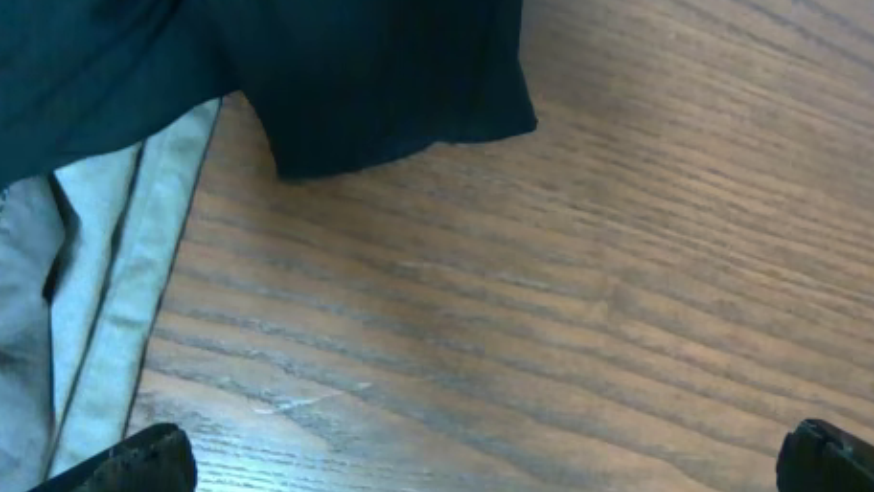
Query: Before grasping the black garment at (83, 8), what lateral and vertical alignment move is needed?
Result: Left: 11.1 centimeters; up: 5.4 centimeters
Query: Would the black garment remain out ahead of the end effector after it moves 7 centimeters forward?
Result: Yes
